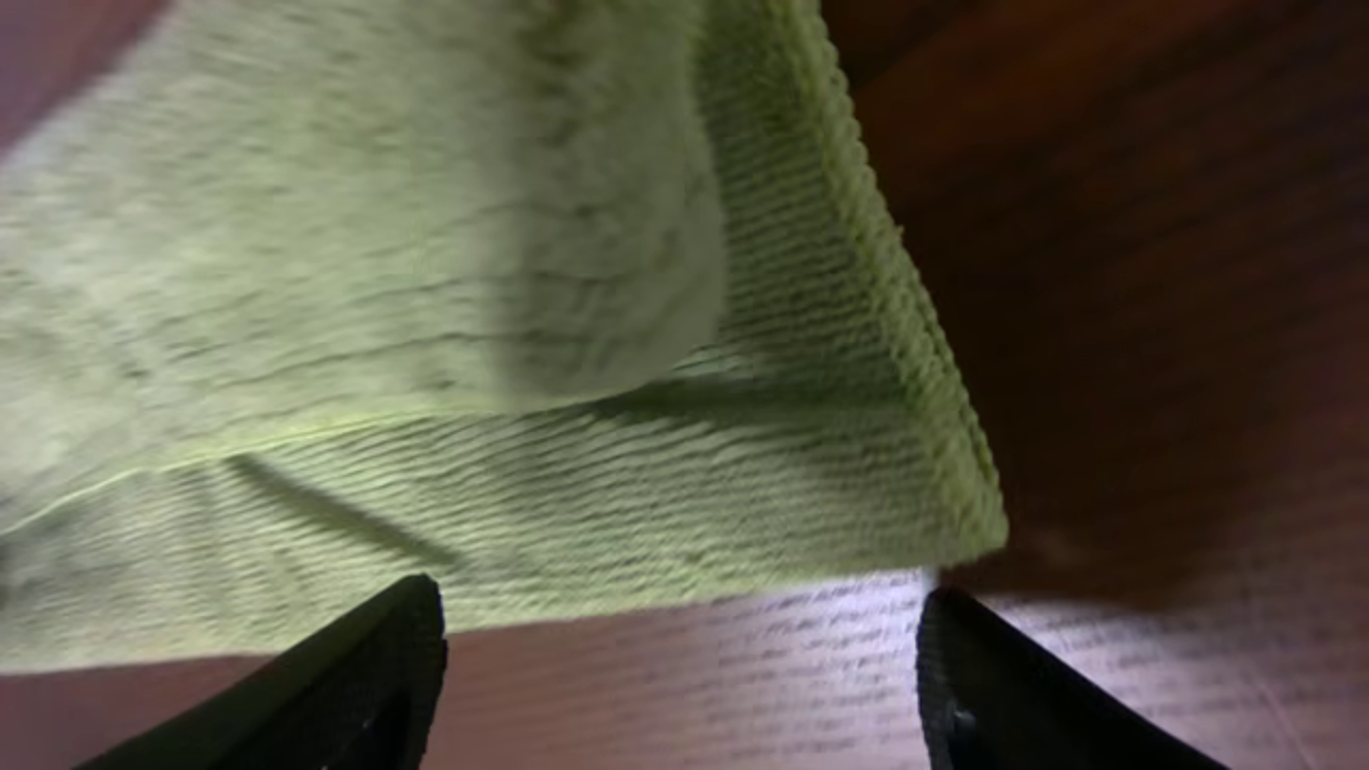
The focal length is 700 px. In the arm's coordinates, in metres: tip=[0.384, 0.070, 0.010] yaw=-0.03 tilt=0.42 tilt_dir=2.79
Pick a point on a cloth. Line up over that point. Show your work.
Cloth: at (334, 430)
Spot straight below the gripper: (713, 582)
Gap right in the picture ~ -0.076 m
Gap up in the picture ~ 0.014 m
Picture right, in the arm's axes = (cos(yaw), sin(yaw)) = (cos(-0.03), sin(-0.03)) = (1.000, -0.030)
Picture up, in the arm's axes = (-sin(yaw), cos(yaw)) = (0.030, 1.000)
Move = gap right * picture right + gap up * picture up = -0.076 * (1.000, -0.030) + 0.014 * (0.030, 1.000) = (-0.076, 0.016) m
New position = tip + move = (0.384, 0.070) + (-0.076, 0.016) = (0.308, 0.086) m
Distance to move = sqrt((-0.076)**2 + 0.016**2) = 0.078 m
Lined up to begin with (within 0.02 m)? 0.078 >= 0.02, so no
